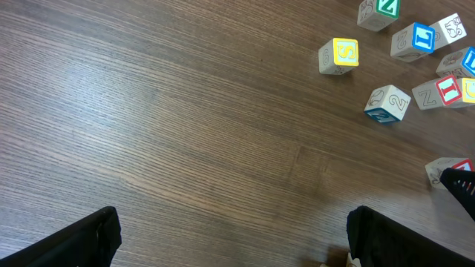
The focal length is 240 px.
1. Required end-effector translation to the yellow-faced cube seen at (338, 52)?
Right 10.5 centimetres, then up 3.9 centimetres, then forward 19.4 centimetres.
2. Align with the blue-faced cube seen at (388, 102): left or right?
Right.
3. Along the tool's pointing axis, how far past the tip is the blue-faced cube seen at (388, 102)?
17.9 centimetres.
